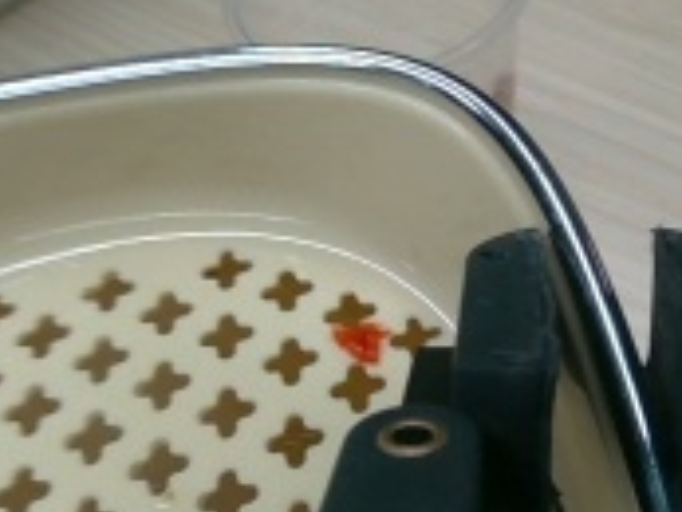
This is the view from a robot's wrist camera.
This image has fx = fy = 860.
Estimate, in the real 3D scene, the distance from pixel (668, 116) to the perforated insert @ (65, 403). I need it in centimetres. 20.1 centimeters
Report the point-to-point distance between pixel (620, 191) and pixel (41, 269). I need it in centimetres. 16.4 centimeters
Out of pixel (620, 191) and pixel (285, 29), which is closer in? pixel (285, 29)
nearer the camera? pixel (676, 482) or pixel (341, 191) pixel (676, 482)
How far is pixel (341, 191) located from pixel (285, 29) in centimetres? 4.8 centimeters
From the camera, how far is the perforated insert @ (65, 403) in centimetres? 19.1 centimeters
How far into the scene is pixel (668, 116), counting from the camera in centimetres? 27.5 centimeters
